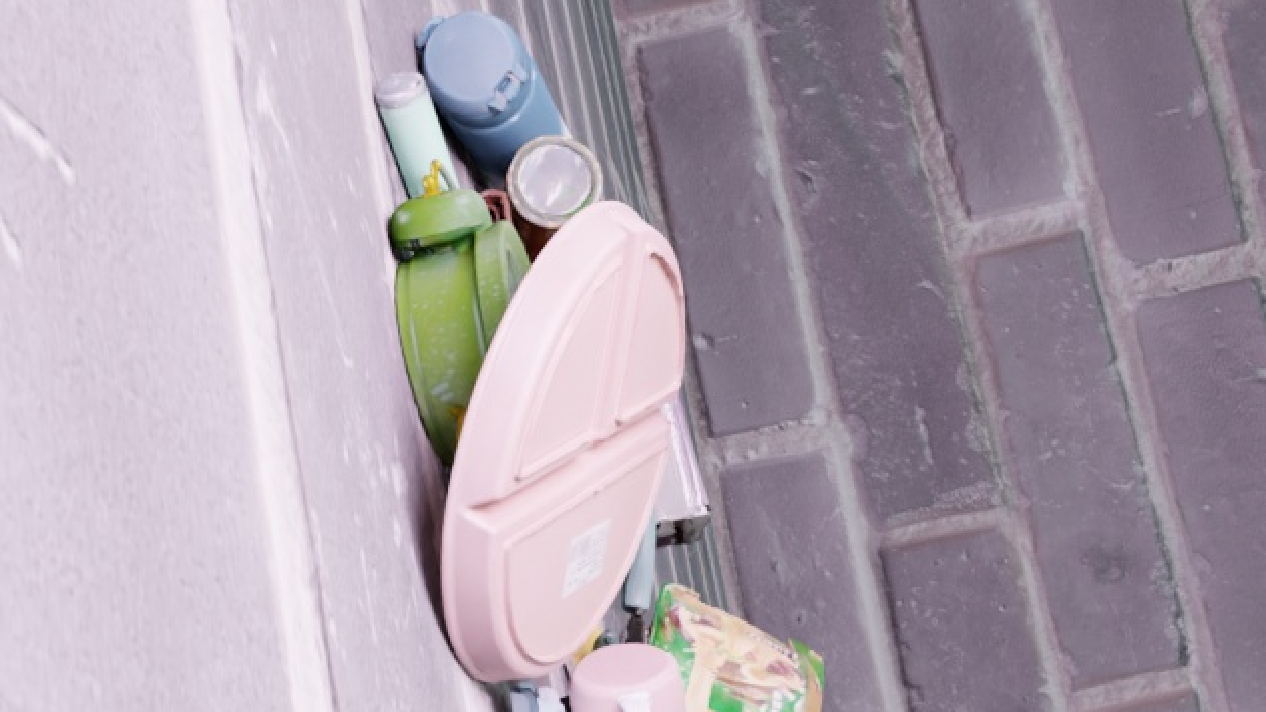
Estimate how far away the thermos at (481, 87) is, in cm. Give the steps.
Opposite edges: (427, 25), (504, 177)
Actual size across the view ≈ 10.5 cm
Apparent size = √((504 − 427)² + (177 − 25)²) = 170 px
Focal length ≈ 1840 px
Distance = focal length × actual size / apparent size = 1840 × 10.5 / 170 = 113.6 cm
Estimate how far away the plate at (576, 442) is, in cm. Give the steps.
Opposite edges: (624, 203), (500, 684)
Actual size across the view ≈ 23.0 cm
Apparent size = √((624 − 500)² + (684 − 203)²) = 497 px
Distance = focal length × actual size / apparent size = 1840 × 23.0 / 497 = 85.2 cm
